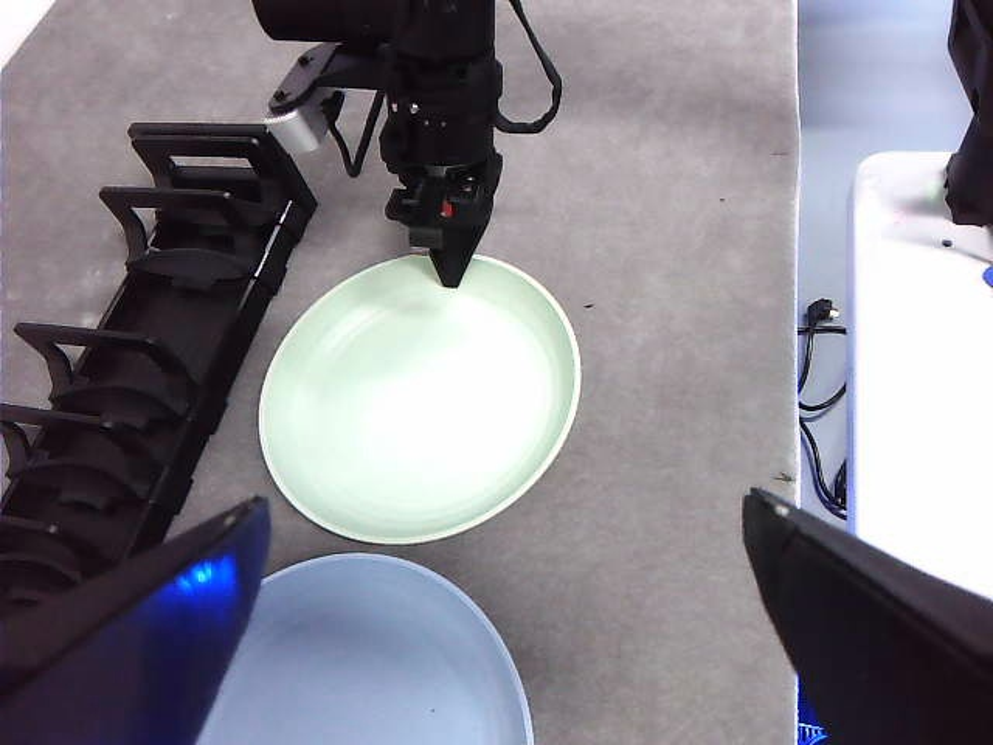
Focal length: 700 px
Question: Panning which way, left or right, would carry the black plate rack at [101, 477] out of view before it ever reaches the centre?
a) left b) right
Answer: b

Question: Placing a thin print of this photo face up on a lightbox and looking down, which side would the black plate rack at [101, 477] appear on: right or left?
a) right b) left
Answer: b

